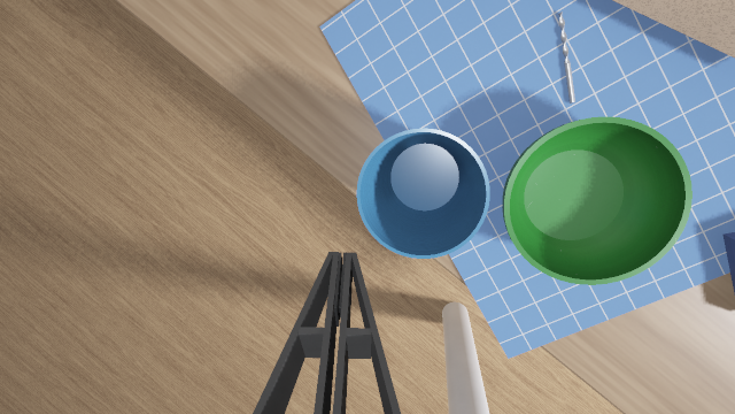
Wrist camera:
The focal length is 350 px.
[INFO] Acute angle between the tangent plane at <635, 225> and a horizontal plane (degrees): 52
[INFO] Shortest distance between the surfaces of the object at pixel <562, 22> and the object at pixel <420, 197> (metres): 0.09
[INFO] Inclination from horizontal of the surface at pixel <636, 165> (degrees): 50
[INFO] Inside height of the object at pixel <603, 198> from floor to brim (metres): 0.04
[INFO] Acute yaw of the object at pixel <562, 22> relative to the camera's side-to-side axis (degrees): 77
